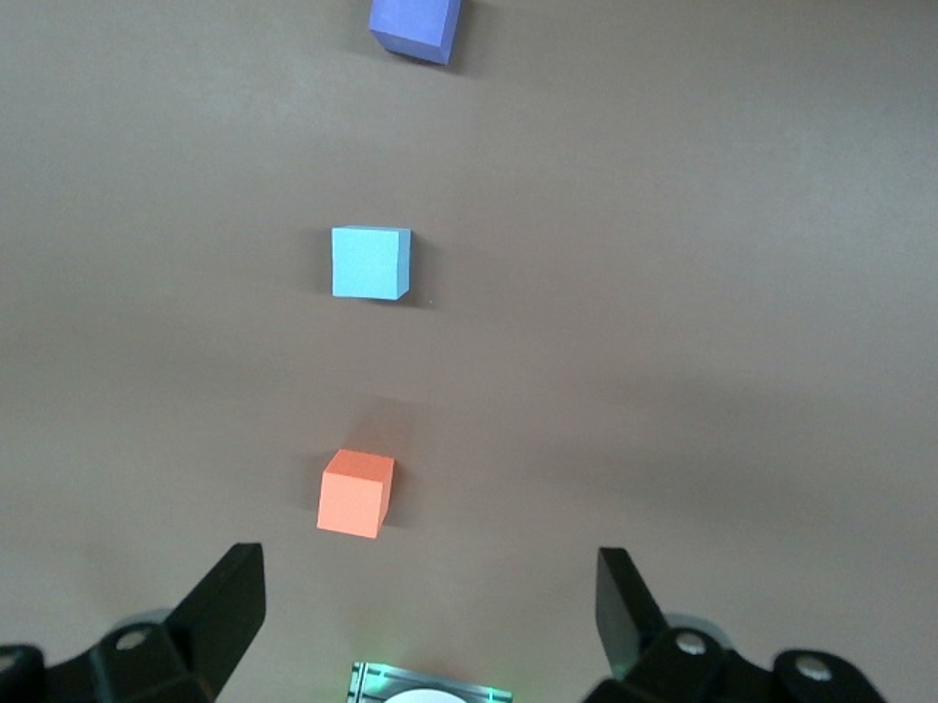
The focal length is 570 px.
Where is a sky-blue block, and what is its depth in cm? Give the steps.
Location: (370, 255)
Opposite edges: (369, 297), (371, 227)
Span in the image = √((371 - 369)² + (297 - 227)²) = 70 px
Real span ≈ 6.1 cm
Depth = focal length · real span / span in the image = 570 · 6.1 / 70 = 49.7 cm
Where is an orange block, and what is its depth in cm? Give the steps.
Location: (356, 476)
Opposite edges: (347, 534), (362, 453)
Span in the image = √((362 - 347)² + (534 - 453)²) = 82 px
Real span ≈ 8.2 cm
Depth = focal length · real span / span in the image = 570 · 8.2 / 82 = 57.0 cm
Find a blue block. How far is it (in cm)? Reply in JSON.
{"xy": [415, 28], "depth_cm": 44.6}
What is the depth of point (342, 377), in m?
0.59
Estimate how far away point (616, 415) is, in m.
0.58
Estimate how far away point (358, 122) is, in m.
0.52
